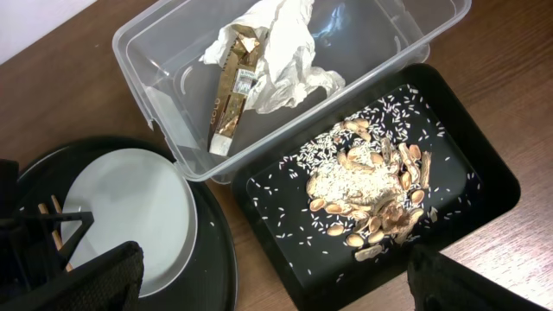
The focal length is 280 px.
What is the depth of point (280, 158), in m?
0.358
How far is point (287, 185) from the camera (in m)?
0.353
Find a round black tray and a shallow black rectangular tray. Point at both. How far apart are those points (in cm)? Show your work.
Round black tray: at (202, 289), depth ≈ 35.2 cm
Shallow black rectangular tray: at (327, 280), depth ≈ 33.7 cm
Difference across the image ≈ 15.5 cm
Depth difference = 35.2 − 33.7 = 1.5 cm
Straight-line distance = √(difference across the image² + depth difference²) = √(15.5² + 1.5²) = 15.6 cm
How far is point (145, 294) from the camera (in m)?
0.346
